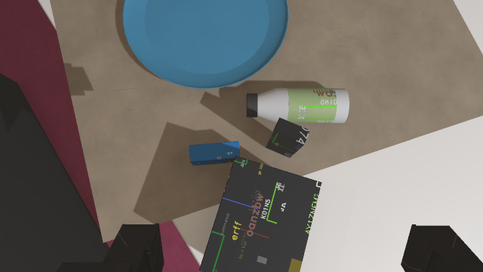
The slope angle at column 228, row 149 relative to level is 0 deg.
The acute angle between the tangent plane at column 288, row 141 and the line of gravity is 1 deg.
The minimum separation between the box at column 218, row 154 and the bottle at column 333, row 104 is 1.4 inches.
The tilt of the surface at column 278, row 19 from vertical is 68 deg.
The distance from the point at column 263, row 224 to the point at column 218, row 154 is 4.1 inches.
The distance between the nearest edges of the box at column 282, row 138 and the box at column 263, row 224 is 1.2 inches.
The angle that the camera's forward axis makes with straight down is 13 deg.
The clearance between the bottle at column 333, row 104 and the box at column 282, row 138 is 0.5 inches.
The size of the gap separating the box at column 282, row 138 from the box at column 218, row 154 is 1.4 inches.
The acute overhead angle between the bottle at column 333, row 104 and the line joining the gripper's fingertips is 0 deg.
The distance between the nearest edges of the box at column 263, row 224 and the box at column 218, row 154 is 0.2 inches.
